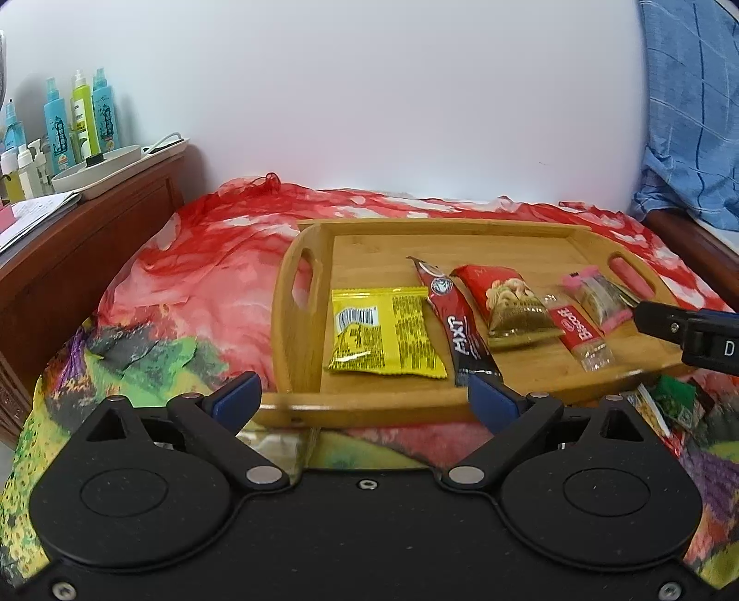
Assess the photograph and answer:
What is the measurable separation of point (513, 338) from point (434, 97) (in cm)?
49.6

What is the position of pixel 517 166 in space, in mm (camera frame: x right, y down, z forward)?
(292, -245, 598)

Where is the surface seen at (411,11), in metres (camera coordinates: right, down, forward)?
(0.077, -0.486, 0.449)

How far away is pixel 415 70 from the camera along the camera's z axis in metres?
0.51

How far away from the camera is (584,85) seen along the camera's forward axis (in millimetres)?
487

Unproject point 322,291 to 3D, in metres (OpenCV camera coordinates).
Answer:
(-0.038, 0.000, 0.288)

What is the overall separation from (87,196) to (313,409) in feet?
1.38

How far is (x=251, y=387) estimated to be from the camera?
0.12 m

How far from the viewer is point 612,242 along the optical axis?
33.1cm

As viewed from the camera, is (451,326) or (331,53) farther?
(331,53)

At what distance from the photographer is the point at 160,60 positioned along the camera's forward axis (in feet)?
1.58

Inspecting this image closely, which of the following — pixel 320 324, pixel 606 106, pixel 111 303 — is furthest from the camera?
pixel 606 106

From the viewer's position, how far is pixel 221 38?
47.2 centimetres

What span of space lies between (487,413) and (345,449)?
0.10 m

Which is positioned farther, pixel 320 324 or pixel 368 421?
pixel 320 324

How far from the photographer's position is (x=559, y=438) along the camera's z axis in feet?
0.27

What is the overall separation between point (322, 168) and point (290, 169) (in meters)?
0.06

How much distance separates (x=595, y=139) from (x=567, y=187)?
0.13 meters

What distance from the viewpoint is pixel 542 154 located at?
1.901 ft

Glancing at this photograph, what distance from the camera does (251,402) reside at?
0.401 ft

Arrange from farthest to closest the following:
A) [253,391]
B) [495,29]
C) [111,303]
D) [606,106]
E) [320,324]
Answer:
[606,106], [495,29], [111,303], [320,324], [253,391]

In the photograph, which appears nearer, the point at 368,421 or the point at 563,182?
the point at 368,421

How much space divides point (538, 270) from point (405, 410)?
235 millimetres
